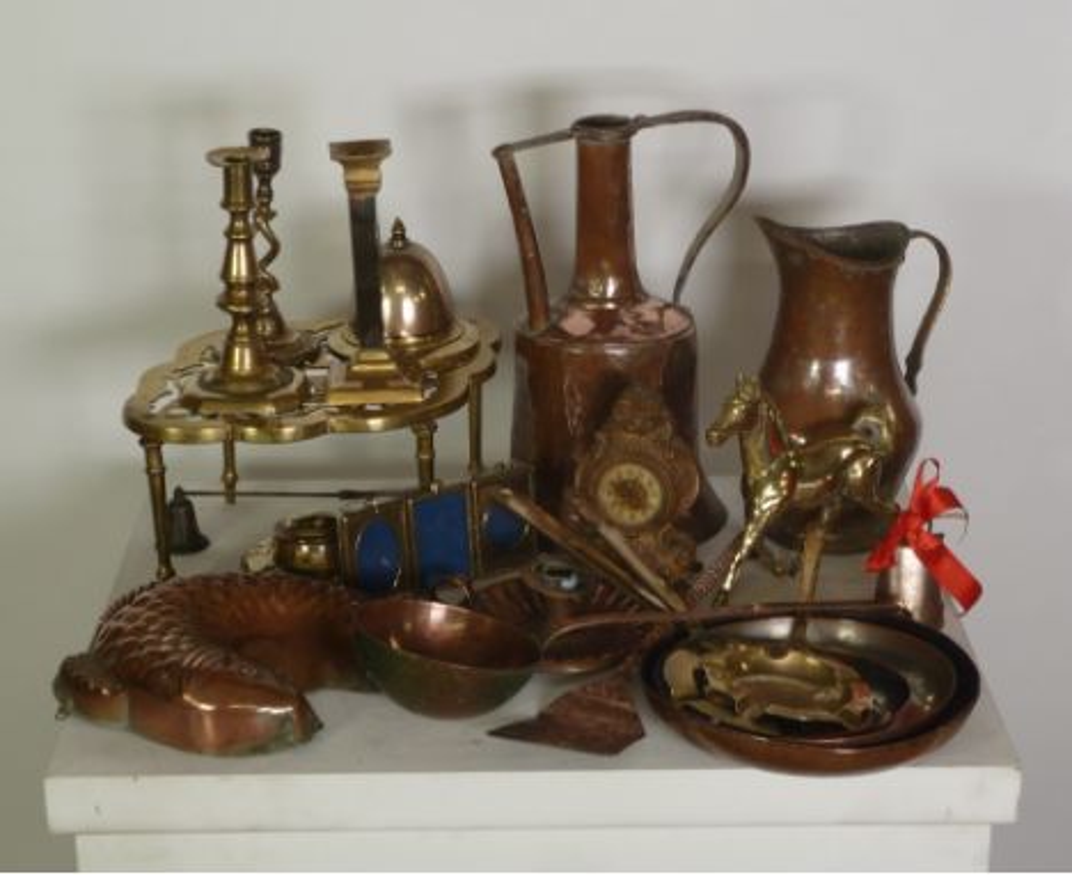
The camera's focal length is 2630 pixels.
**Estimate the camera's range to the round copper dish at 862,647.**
The z-distance from the camera to the round copper dish at 862,647 is 2.04 meters.

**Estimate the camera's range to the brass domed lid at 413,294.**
The z-distance from the camera to the brass domed lid at 413,294 is 2.20 meters.

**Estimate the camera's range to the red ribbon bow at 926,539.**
The z-distance from the camera to the red ribbon bow at 926,539 is 2.06 meters.

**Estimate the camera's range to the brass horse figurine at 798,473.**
The z-distance from the camera to the brass horse figurine at 798,473 is 2.07 meters.

